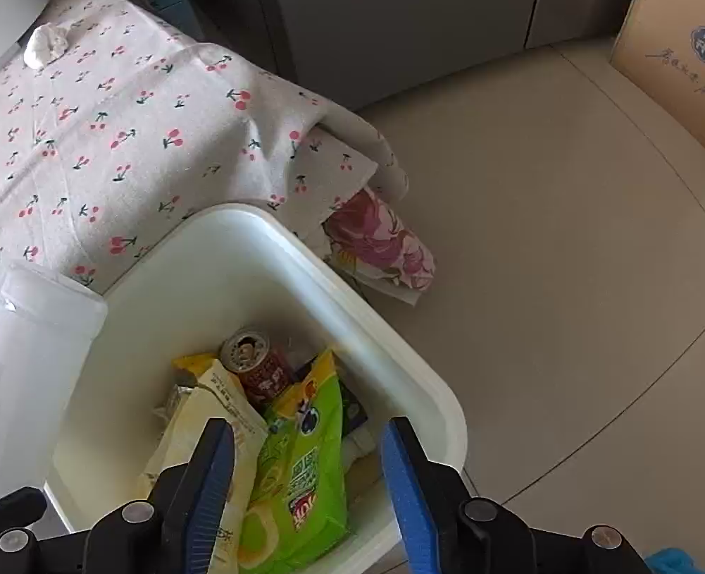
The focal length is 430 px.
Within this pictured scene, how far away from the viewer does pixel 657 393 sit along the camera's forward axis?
457 millimetres

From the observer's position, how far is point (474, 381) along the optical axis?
1.562 feet

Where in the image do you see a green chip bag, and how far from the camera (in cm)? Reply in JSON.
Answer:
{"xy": [306, 458], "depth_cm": 29.6}

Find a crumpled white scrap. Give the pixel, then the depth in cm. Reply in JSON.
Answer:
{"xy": [46, 43], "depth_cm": 27.0}

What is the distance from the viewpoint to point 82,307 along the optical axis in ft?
0.484

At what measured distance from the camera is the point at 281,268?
29.4 centimetres

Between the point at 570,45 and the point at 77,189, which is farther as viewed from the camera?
the point at 570,45

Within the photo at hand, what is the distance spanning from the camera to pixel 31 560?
0.052 meters

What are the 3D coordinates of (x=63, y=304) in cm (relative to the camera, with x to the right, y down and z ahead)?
(-11.2, 0.5, 14.2)

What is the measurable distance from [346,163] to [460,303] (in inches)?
10.55

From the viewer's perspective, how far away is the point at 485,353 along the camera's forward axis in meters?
0.487

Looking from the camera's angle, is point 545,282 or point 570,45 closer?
point 545,282

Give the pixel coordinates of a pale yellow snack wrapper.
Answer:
(201, 423)

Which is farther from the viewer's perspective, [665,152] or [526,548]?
[665,152]

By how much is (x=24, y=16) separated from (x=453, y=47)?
0.548 m

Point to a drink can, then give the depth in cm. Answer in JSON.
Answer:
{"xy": [251, 355], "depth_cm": 37.7}

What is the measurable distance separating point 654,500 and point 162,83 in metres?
0.671

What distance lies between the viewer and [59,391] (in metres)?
0.144

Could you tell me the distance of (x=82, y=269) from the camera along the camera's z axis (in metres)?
0.208

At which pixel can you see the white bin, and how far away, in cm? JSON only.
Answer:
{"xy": [384, 355], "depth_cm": 23.6}

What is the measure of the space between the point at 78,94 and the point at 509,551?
36.0cm

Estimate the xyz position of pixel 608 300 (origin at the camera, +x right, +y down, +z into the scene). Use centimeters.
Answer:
(34.2, 1.1, 50.5)
